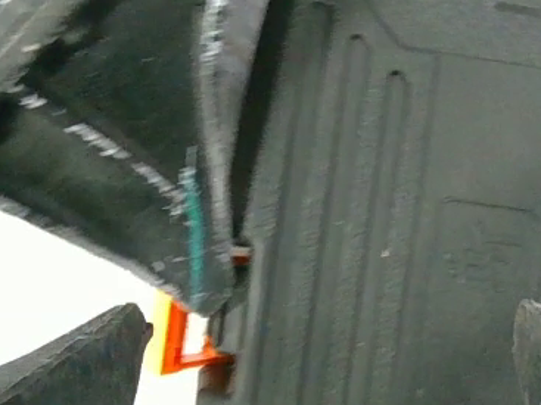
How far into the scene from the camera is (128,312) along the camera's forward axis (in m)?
0.143

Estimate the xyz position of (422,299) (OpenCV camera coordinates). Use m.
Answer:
(0.041, 0.026, 0.165)

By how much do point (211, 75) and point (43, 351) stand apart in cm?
6.8

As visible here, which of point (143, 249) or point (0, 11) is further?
point (143, 249)

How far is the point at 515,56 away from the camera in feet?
0.559

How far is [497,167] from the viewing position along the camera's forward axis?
0.167 m

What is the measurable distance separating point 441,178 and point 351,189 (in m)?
0.024

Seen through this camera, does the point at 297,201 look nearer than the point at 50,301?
Yes

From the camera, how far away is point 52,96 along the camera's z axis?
141 mm

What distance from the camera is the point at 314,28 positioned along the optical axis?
177 mm

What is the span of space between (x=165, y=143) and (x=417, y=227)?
68mm

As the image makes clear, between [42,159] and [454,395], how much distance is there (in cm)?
11.7

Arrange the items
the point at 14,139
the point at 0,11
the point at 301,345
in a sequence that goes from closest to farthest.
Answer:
the point at 0,11
the point at 14,139
the point at 301,345

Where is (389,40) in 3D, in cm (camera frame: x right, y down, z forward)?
(3.3, -4.4, 17.3)

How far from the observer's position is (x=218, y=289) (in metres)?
0.172

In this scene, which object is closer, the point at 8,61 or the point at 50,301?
the point at 8,61

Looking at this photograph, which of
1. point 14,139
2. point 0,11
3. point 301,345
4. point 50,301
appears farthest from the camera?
point 50,301

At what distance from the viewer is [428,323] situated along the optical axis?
0.165 meters

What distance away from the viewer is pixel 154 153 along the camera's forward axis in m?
0.153

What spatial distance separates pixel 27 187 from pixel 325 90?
78 millimetres

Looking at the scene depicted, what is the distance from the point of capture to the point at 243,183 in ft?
0.578

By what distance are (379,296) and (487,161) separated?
0.153 ft

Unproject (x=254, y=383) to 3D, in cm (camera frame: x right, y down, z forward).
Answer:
(-0.4, 4.8, 16.5)
